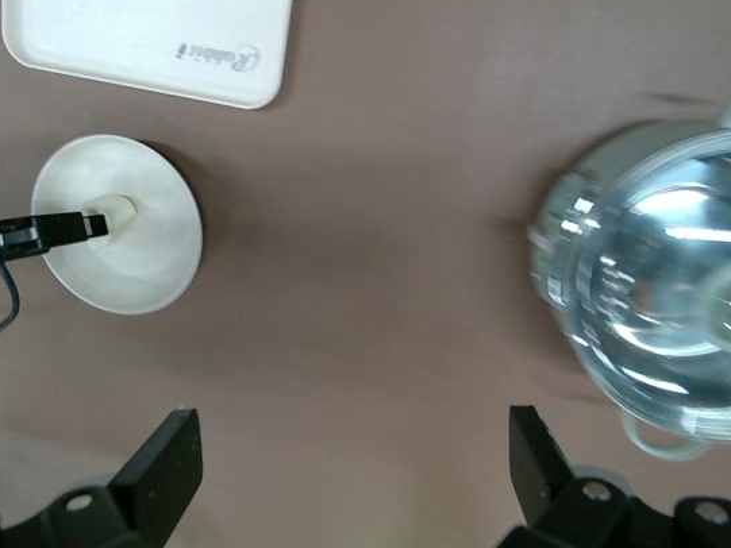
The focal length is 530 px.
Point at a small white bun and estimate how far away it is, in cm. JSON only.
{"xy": [120, 215], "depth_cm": 57.3}
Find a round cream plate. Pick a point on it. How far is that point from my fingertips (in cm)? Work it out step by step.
Where the fingertips would meet: pixel (355, 416), depth ≈ 16.4 cm
Round cream plate: pixel (158, 262), depth ≈ 58.5 cm
Forward = object depth - fingertip depth = 58.5 - 16.4 = 42.1 cm
Right of the fingertips ≈ -24.9 cm
Down from the fingertips ≈ -1.9 cm
Distance = sqrt(forward^2 + right^2 + down^2) = sqrt(42.1^2 + (-24.9)^2 + (-1.9)^2) = 48.9 cm
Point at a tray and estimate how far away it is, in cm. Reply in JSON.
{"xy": [145, 10], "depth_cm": 52.9}
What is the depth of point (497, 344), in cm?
55.9
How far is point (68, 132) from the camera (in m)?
0.574
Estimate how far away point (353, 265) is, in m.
0.562
